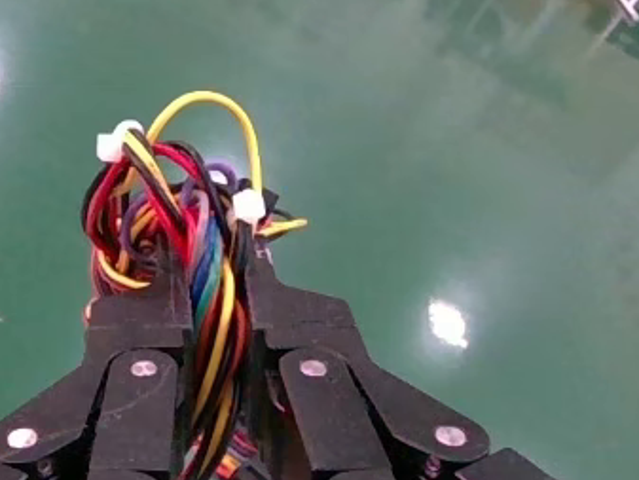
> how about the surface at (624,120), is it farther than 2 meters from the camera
yes
